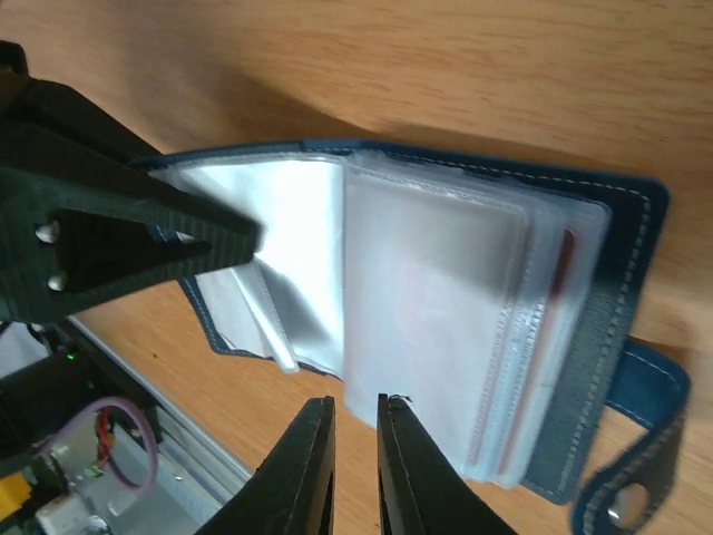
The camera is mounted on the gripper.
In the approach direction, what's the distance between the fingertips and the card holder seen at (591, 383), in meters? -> Approx. 0.018 meters.
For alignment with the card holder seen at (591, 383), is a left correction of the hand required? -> No.
